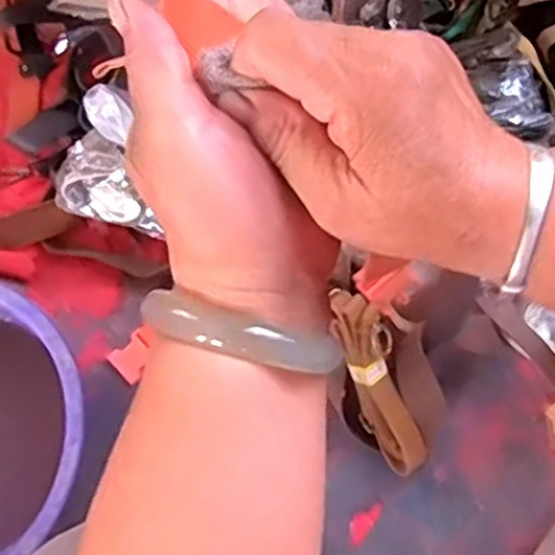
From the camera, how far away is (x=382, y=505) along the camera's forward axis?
0.775 meters

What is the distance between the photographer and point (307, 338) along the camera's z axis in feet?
0.892

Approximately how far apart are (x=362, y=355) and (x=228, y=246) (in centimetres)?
47.1

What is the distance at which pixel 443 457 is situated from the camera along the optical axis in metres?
0.779

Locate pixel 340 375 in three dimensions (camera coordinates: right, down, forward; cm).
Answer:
(6.5, 9.4, 74.2)

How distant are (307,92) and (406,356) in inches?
20.44

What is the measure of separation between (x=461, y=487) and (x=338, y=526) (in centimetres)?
13.1

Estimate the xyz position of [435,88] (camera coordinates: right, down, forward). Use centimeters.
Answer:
(5.2, -6.2, 23.1)

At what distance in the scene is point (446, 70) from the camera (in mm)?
249

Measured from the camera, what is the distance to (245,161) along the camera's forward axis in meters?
0.250

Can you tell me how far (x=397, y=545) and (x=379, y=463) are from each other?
0.261 feet

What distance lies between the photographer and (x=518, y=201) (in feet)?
0.812

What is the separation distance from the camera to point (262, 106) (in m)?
0.249

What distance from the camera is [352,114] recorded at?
227 mm

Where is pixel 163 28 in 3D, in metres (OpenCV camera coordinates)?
(-0.039, -0.086, 0.252)

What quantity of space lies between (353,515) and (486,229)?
0.590 m

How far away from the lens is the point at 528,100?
69.3cm

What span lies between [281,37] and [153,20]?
51mm
